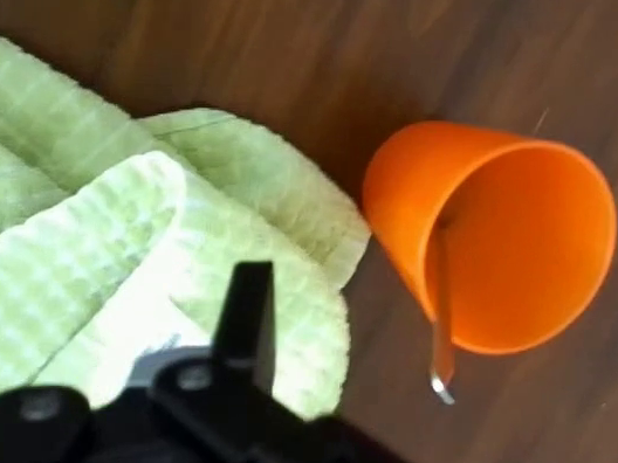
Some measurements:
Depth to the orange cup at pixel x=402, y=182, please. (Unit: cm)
Estimated at 30.6 centimetres.

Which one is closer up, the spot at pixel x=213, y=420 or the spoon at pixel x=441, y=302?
The spot at pixel x=213, y=420, by the look of it.

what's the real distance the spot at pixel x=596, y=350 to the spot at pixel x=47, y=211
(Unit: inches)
11.0 inches or so.

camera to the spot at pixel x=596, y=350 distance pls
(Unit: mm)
Maybe 422 millimetres.

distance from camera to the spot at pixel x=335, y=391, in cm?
The depth is 32.0 centimetres.

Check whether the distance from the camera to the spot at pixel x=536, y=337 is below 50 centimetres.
Yes

